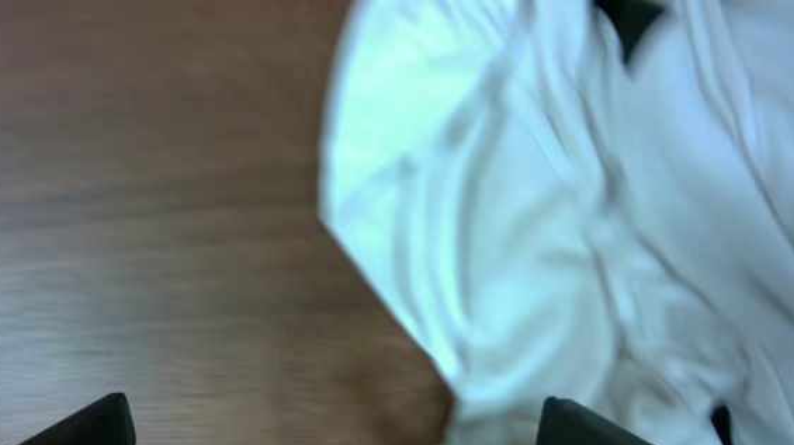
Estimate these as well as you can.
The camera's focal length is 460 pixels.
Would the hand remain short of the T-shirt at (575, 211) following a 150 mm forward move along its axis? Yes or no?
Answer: no
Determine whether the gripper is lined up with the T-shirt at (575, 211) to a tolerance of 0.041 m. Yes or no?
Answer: no
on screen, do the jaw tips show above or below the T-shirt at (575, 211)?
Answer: below
